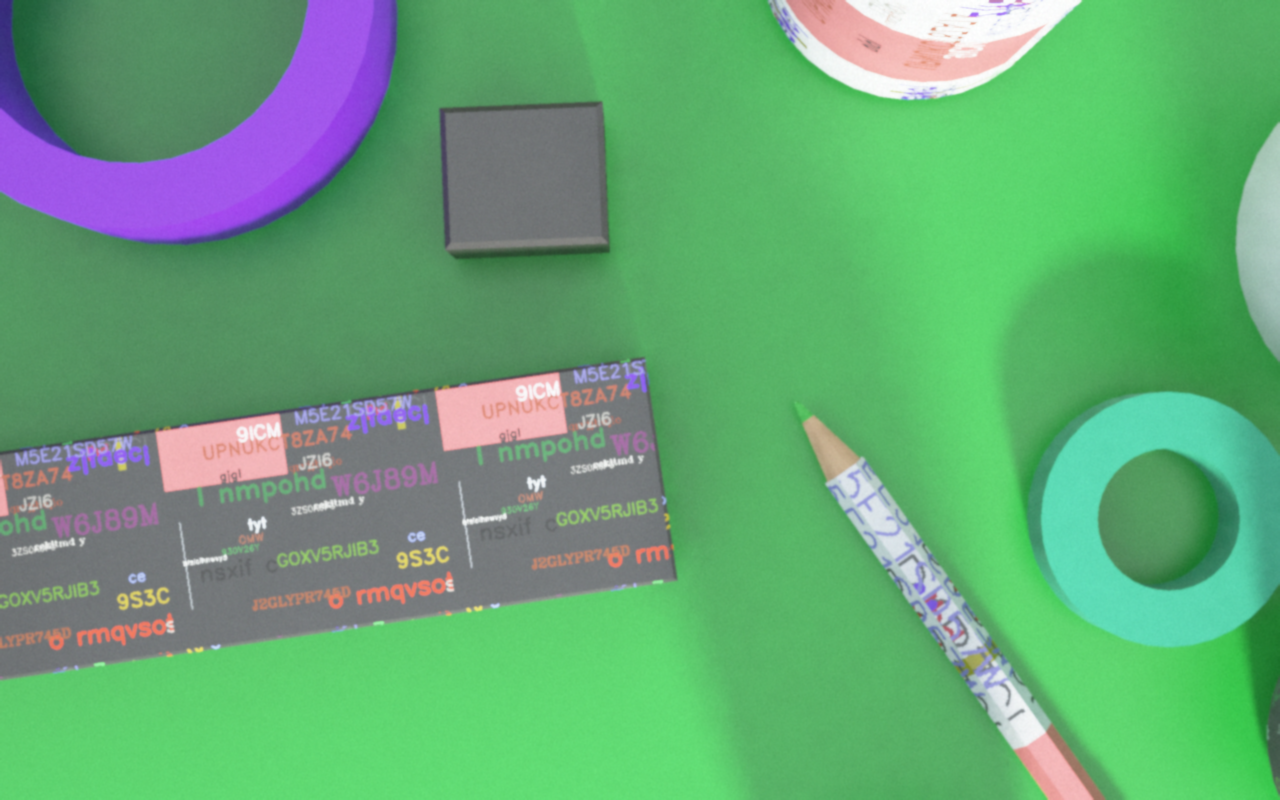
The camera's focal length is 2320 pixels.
**Question:** The block at <524, 180> — depth? I need it in millimeters.
**Answer:** About 506 millimeters

**Question:** The spot at pixel <909, 98> — depth? I need it in millimeters.
**Answer:** About 533 millimeters

**Question:** The spot at pixel <1046, 391> — depth? I need it in millimeters.
**Answer:** About 540 millimeters

**Question:** The spot at pixel <467, 527> — depth? I need it in millimeters.
**Answer:** About 501 millimeters

**Question:** The spot at pixel <453, 279> — depth? I need it in millimeters.
**Answer:** About 540 millimeters

